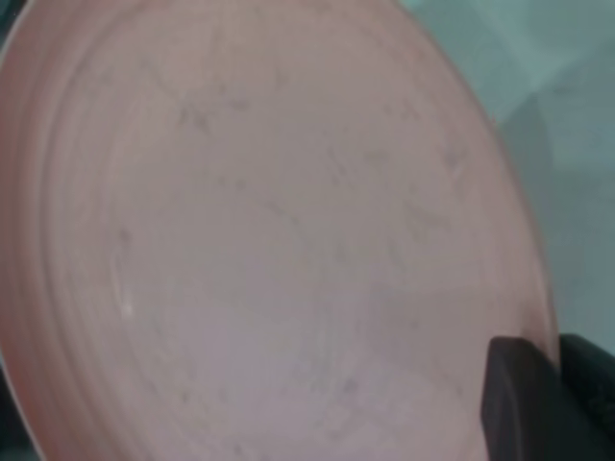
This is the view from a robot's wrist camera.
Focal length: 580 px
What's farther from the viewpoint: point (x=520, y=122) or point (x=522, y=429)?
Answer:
point (x=520, y=122)
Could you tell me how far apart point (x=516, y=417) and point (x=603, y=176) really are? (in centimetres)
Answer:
11.4 cm
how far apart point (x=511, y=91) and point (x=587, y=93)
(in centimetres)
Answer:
2.7 cm
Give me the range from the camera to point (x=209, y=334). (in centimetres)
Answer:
19.8 cm
